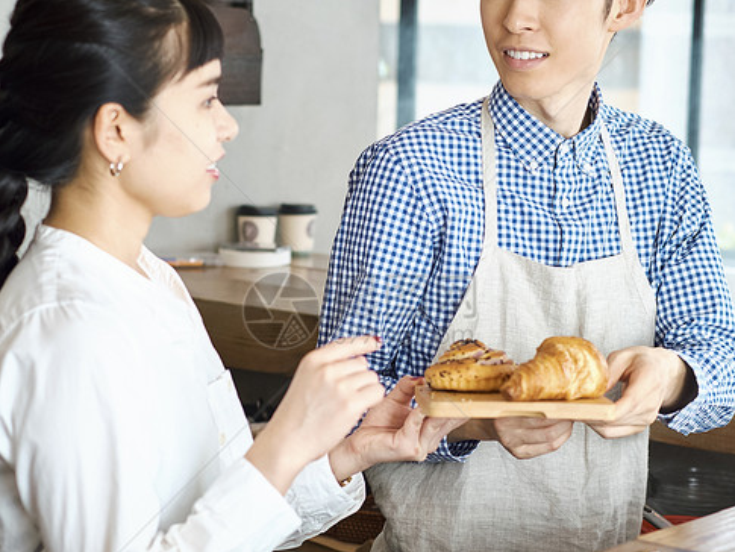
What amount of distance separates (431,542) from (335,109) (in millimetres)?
2630

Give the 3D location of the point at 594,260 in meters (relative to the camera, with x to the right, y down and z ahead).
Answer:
(0.27, -0.02, 1.61)

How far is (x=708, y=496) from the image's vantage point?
230 centimetres

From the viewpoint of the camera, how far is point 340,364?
118cm

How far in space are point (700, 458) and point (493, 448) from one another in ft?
2.76

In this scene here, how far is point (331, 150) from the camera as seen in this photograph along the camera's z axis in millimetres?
3967

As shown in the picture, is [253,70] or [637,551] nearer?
[637,551]

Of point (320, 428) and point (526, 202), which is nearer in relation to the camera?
point (320, 428)

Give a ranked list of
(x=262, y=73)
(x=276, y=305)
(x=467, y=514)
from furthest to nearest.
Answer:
(x=262, y=73)
(x=276, y=305)
(x=467, y=514)

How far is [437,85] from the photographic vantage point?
232 inches

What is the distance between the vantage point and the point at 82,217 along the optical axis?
1233 mm

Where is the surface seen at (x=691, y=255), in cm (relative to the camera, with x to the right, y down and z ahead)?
(40, -2, 167)

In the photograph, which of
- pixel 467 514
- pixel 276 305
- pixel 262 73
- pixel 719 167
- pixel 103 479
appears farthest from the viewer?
pixel 719 167

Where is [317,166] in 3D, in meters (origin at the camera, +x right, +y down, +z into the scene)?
(-0.14, -0.31, 3.87)

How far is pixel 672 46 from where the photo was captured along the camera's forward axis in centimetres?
554

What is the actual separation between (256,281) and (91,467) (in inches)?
74.2

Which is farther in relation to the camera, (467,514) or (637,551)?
(467,514)

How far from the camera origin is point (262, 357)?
2623 millimetres

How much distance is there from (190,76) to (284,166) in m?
2.49

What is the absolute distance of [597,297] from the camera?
5.24 ft

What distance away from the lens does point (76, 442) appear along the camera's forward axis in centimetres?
107

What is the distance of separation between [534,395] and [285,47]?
2.44 m

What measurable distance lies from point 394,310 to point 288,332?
1.10 metres
